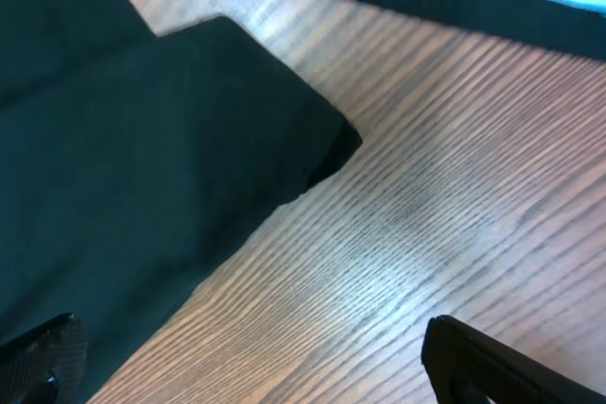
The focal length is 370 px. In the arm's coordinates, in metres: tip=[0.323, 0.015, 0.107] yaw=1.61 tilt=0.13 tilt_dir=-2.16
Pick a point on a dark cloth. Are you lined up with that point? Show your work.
Dark cloth: at (557, 27)
Spot straight below the gripper: (276, 193)
Error right in the image ≈ 0.118 m
Error up in the image ≈ 0.082 m
Image right, in the arm's axes = (cos(yaw), sin(yaw)) = (cos(1.61), sin(1.61)) = (-0.039, 0.999)
Image up, in the arm's axes = (-sin(yaw), cos(yaw)) = (-0.999, -0.039)
Move = error right × image right + error up × image up = 0.118 × (-0.039, 0.999) + 0.082 × (-0.999, -0.039) = (-0.087, 0.115) m
Goal = tip + move = (0.323, 0.015) + (-0.087, 0.115) = (0.236, 0.130) m
Distance to move = √((-0.087)² + 0.115²) = 0.144 m
Lined up (within 0.02 m)? 0.144 ≥ 0.02, so no
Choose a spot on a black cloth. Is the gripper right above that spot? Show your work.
Black cloth: at (108, 145)
Spot straight below the gripper: (276, 193)
Error right in the image ≈ -0.096 m
Error up in the image ≈ 0.025 m
Image right, in the arm's axes = (cos(yaw), sin(yaw)) = (cos(1.61), sin(1.61)) = (-0.039, 0.999)
Image up, in the arm's axes = (-sin(yaw), cos(yaw)) = (-0.999, -0.039)
Move = error right × image right + error up × image up = -0.096 × (-0.039, 0.999) + 0.025 × (-0.999, -0.039) = (-0.021, -0.097) m
Goal = tip + move = (0.323, 0.015) + (-0.021, -0.097) = (0.302, -0.082) m
Distance to move = √((-0.021)² + (-0.097)²) = 0.099 m
Lined up (within 0.02 m)? 0.099 ≥ 0.02, so no
